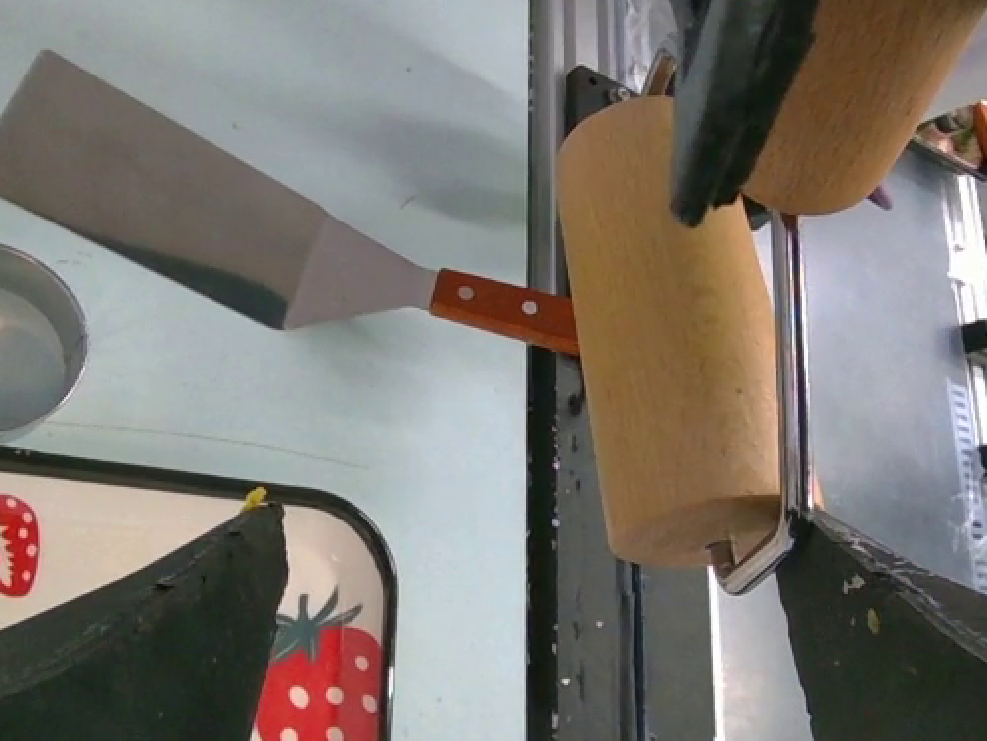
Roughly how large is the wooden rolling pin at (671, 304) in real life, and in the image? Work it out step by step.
Real size ≈ 10.0 cm
Edge pixels: (641, 97), (708, 559)
Size in the image = √((708 - 641)² + (559 - 97)²) = 467 px
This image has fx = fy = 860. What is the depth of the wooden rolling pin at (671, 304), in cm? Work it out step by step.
Depth = focal length × real size / size in the image = 860 × 10.0 / 467 = 18.4 cm
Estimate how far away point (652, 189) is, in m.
0.176
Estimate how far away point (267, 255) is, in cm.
40.0
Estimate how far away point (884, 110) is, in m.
0.103
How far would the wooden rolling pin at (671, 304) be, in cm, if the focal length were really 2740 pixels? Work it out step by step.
Depth = focal length × real size / size in the image = 2740 × 10.0 / 467 = 58.7 cm
